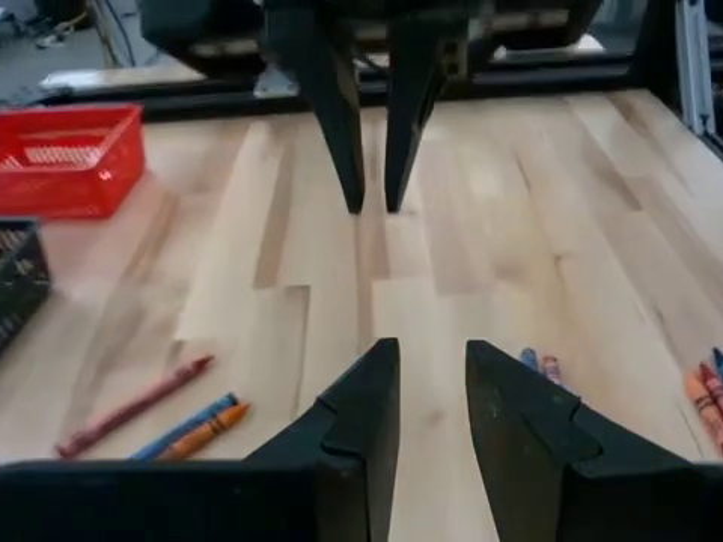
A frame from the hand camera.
**What's the camera depth reading for the spot at pixel (x=390, y=399)? Report lengths in metres. Leave out the unit.**
0.077

**Determine whether the spot at pixel (x=35, y=45) is positioned at a distance of less than 8 meters from the camera. Yes or no?**
Yes

**How far back from the lens is the spot at pixel (x=271, y=261)? Report lengths in metres. Leave out the unit.**
0.375

**Guess how far the spot at pixel (x=381, y=446) is from the lens. Report lengths in metres. Leave out the unit.**
0.063

**As seen in the photo, which lies farther from the camera: the spot at pixel (x=314, y=35) or the spot at pixel (x=411, y=240)?**
spot at pixel (x=411, y=240)

**I'd like the distance from the camera to the spot at pixel (x=9, y=71). Report lengths in metres. Leave out the unit.**
3.138

